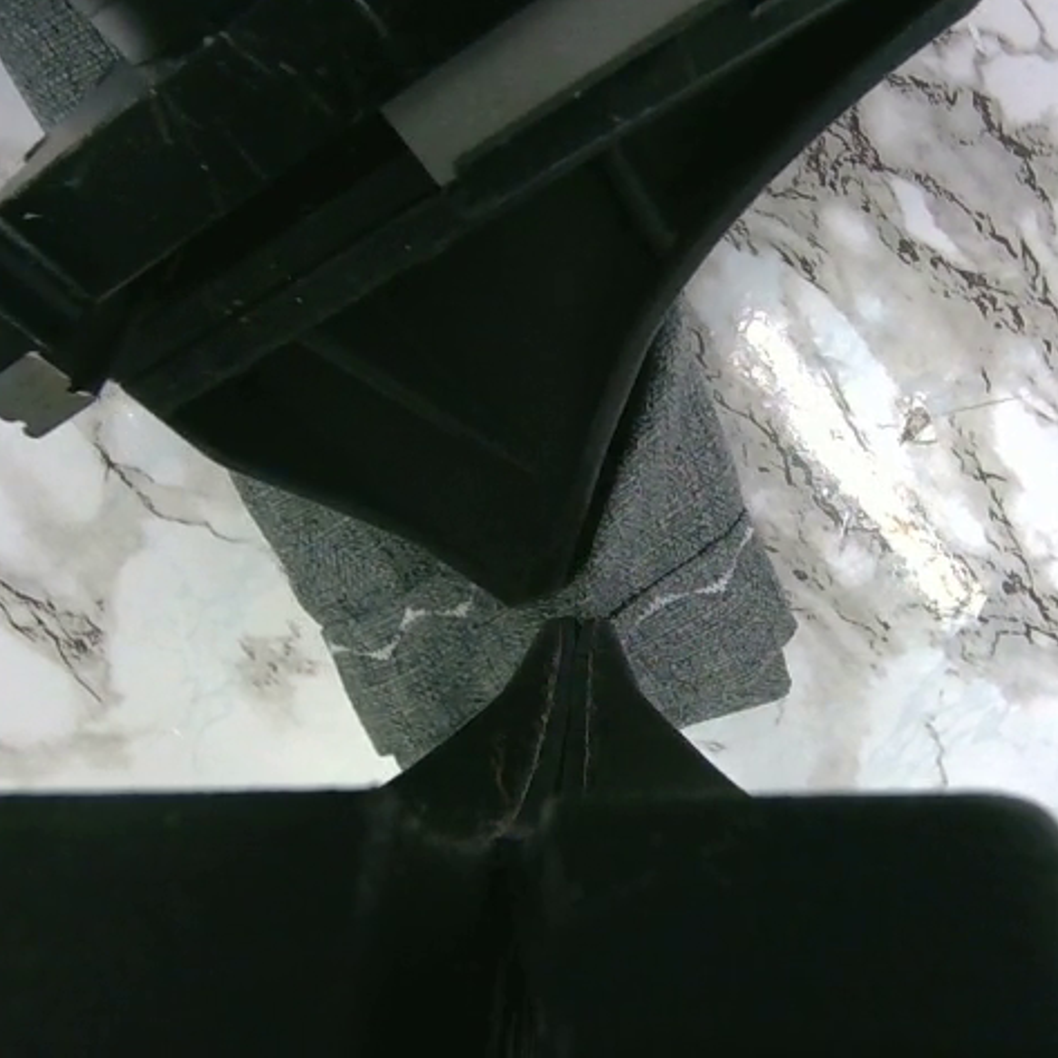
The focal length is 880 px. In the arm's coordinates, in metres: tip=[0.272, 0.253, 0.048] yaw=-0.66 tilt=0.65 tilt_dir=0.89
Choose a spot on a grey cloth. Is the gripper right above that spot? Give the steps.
Grey cloth: at (678, 571)
Going straight down, the gripper lands at: (584, 583)
Offset right in the image ≈ 0.018 m
Offset up in the image ≈ 0.009 m
Image right, in the arm's axes = (cos(yaw), sin(yaw)) = (cos(-0.66), sin(-0.66)) = (0.790, -0.613)
Image up, in the arm's axes = (-sin(yaw), cos(yaw)) = (0.613, 0.790)
Move = offset right · image right + offset up · image up = 0.018 · (0.790, -0.613) + 0.009 · (0.613, 0.790) = (0.020, -0.004) m
New position = tip + move = (0.272, 0.253) + (0.020, -0.004) = (0.292, 0.249) m
Length of the move = √(0.020² + (-0.004)²) = 0.02040 m
Lined up (within 0.02 m)? 0.02040 ≥ 0.02, so no
